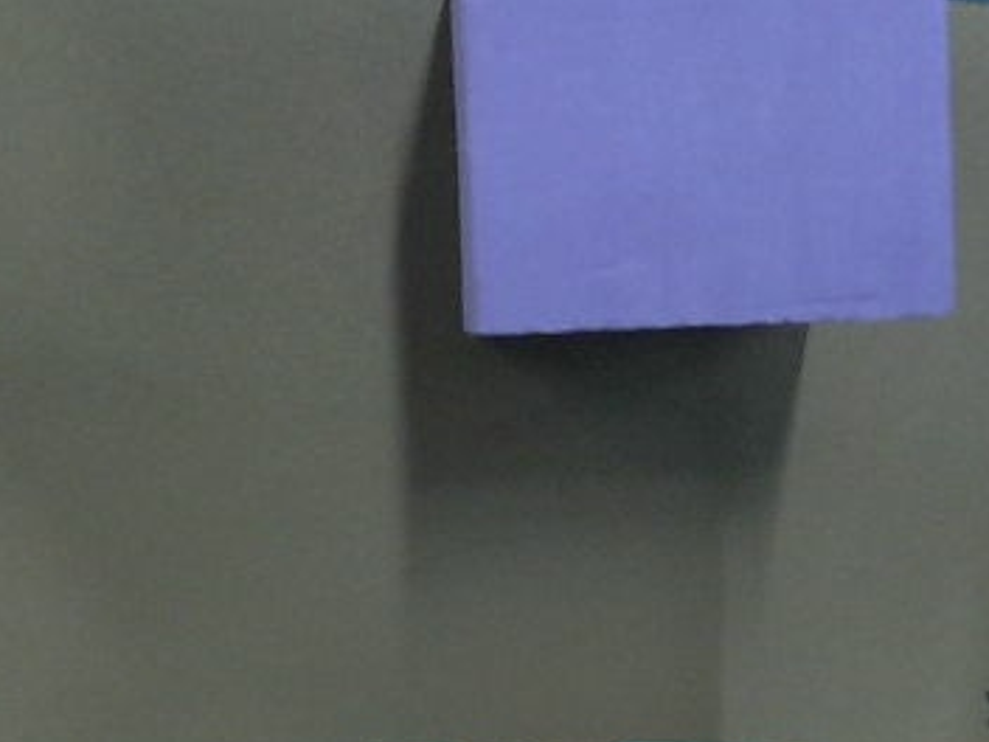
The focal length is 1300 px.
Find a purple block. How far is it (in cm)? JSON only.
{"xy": [701, 23], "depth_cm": 15.9}
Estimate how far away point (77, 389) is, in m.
0.22
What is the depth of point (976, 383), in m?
0.22
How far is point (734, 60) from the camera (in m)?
0.16
